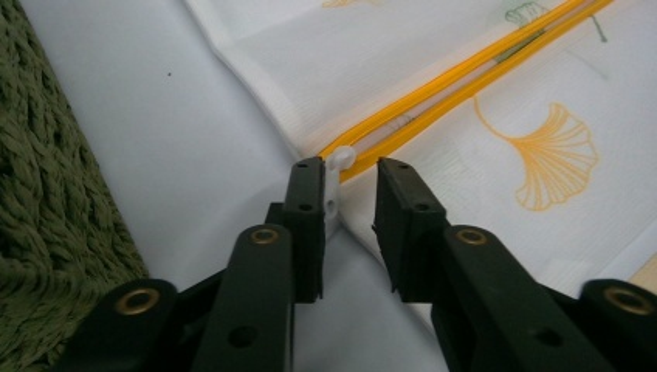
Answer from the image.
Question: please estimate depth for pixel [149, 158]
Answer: It's about 5.0 inches away.

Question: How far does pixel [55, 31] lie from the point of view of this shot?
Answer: Around 5.6 inches.

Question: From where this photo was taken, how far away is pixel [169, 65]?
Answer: 5.6 inches or so.

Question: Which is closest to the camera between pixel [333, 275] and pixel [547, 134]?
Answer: Should be pixel [333, 275].

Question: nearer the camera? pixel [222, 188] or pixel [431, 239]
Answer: Pixel [431, 239] is closest.

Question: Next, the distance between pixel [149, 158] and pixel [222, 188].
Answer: That's roughly 1.2 inches.

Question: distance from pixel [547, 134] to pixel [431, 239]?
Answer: Around 4.0 inches, point to point.

